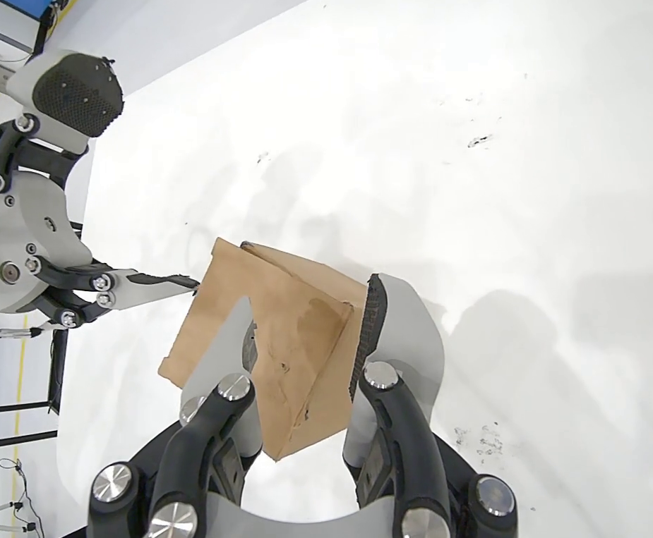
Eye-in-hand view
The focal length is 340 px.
How much distance separates the camera from point 366,29? Round it. -> 26 cm
What is the distance between point 228,115 and point 252,400, measured point to point? Round it. -> 32 cm
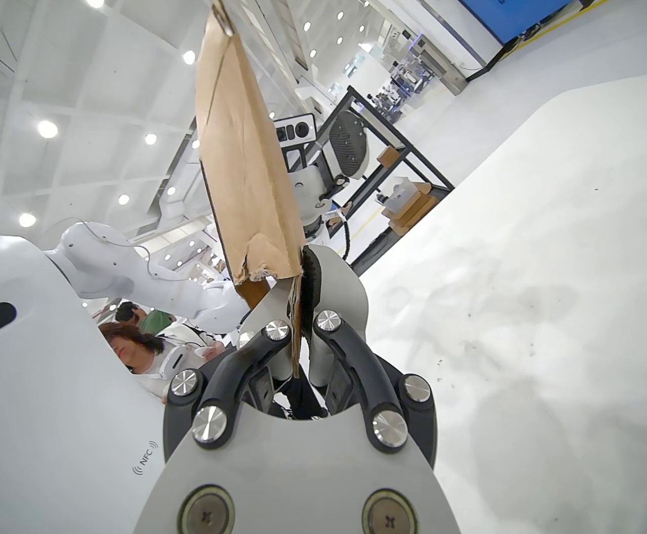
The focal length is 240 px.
How much distance separates the camera from point 422,400? Round it. -> 7 cm
What is the distance between point 316,100 and point 422,400, measured point to point? Round it. -> 634 cm
